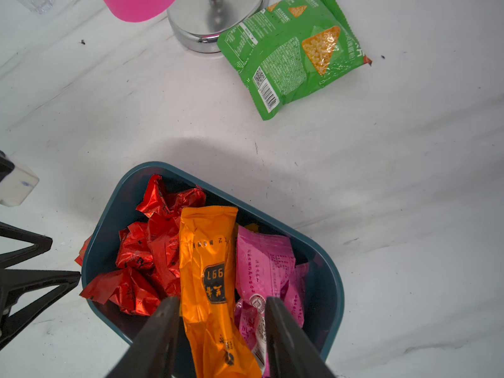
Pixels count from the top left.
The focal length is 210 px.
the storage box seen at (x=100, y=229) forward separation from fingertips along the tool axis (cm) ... 12.0
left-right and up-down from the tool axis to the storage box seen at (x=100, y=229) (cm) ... 13.1 left, 4.8 down
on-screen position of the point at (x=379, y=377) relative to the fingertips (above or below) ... below
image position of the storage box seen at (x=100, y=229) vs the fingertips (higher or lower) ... higher
